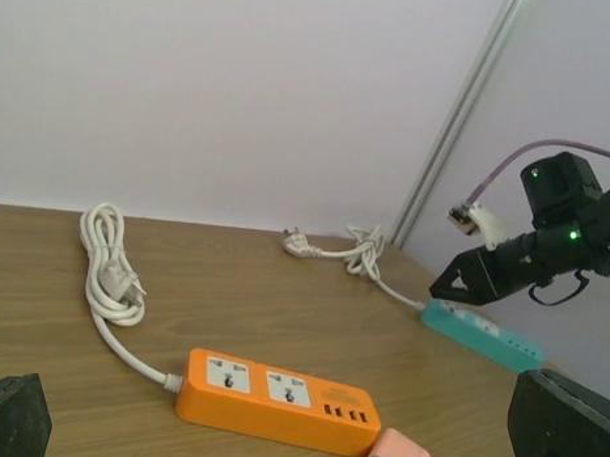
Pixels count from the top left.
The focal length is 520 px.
Question: From the camera's view, which of the two is not the rightmost: the orange power strip located at [233, 393] or the teal power strip located at [502, 346]?
A: the teal power strip
B: the orange power strip
Answer: B

Question: In pixel coordinates, is x of the orange power strip located at [233, 393] minus x of the teal power strip located at [502, 346] negative or positive?
A: negative
B: positive
Answer: A

Question: If the lens is focused on the orange power strip located at [233, 393], should I tell the photographer to turn the focus farther or nearer to sharpen the teal power strip located at [502, 346]?
A: farther
B: nearer
Answer: A

Question: Would the orange power strip located at [233, 393] lead if the teal power strip located at [502, 346] and the orange power strip located at [233, 393] got reeled in toward the camera together?
A: no
B: yes
Answer: B

